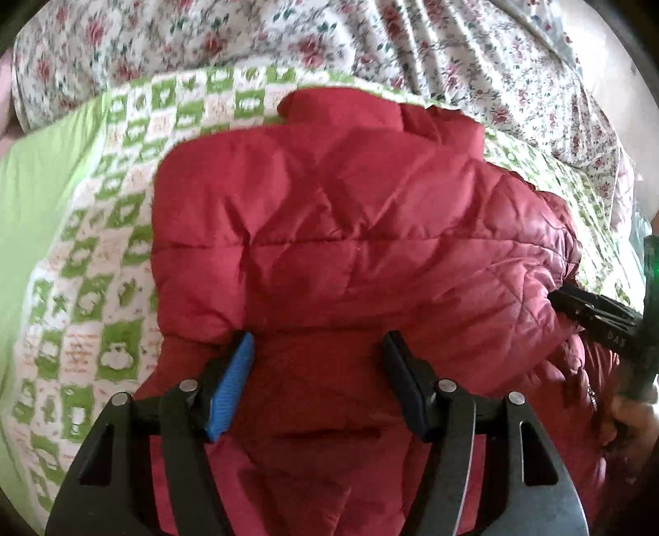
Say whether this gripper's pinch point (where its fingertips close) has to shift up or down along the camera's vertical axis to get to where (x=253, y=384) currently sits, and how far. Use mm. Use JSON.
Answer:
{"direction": "down", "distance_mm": 19}

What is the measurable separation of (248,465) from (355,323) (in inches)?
3.54

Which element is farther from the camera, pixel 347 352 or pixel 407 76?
pixel 407 76

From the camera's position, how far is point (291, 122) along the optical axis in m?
0.220

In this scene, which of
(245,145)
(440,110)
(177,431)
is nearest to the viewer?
(177,431)

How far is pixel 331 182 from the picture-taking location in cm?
11.8

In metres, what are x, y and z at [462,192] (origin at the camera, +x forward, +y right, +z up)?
(0.125, 0.084, 0.045)

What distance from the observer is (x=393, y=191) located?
0.117 m

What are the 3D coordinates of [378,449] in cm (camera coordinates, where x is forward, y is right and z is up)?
(9.7, 2.9, -8.6)

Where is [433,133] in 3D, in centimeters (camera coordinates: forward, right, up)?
(23.9, 13.3, 15.5)

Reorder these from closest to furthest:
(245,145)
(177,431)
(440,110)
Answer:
(177,431) → (245,145) → (440,110)

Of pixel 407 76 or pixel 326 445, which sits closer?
pixel 326 445

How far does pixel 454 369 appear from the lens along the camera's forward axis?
0.353ft

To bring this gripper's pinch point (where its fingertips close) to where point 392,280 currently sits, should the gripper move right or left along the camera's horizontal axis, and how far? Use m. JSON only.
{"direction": "right", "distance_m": 0.037}

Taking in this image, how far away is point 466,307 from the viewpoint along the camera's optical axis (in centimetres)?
12.1

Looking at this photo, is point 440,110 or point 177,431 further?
point 440,110

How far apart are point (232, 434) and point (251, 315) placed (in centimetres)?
6.1

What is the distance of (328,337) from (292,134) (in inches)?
4.34

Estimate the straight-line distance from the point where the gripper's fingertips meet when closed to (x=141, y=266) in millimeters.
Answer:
151

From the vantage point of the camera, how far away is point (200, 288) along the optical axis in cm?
10.9

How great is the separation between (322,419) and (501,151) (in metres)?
0.478

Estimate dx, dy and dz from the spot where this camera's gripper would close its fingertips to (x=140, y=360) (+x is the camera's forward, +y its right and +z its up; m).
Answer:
(0.002, -0.119, -0.026)

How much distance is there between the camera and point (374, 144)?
12.5cm

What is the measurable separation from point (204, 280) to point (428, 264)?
0.112m

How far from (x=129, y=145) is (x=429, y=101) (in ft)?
1.471

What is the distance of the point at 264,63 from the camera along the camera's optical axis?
9.94 inches

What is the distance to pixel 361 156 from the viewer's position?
0.122 m
